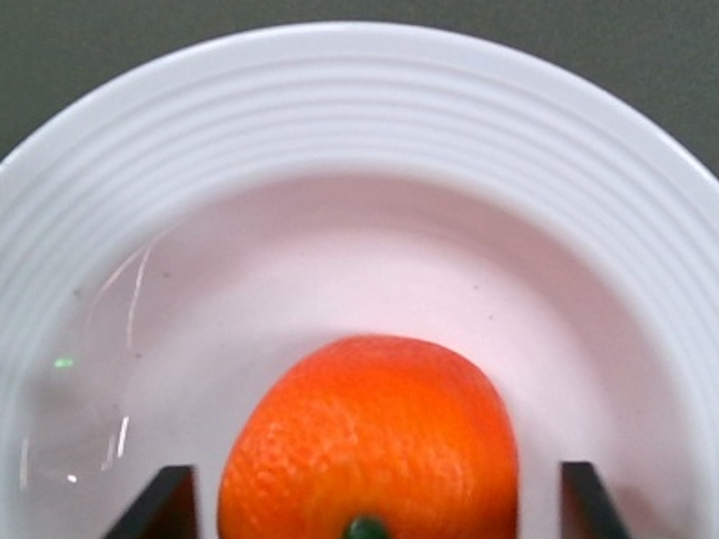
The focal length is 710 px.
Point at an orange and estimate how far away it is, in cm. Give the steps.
Pixel: (369, 492)
Endpoints: (220, 499), (516, 499)
Span in pixels = 516 - 220 = 296 px
Real span ≈ 5.8 cm
Distance from the camera = focal length · real span / span in pixels = 710 · 5.8 / 296 = 13.9 cm
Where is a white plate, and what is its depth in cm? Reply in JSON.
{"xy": [267, 193], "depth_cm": 16.3}
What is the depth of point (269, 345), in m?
0.181
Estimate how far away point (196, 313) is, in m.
0.177
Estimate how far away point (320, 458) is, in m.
0.131
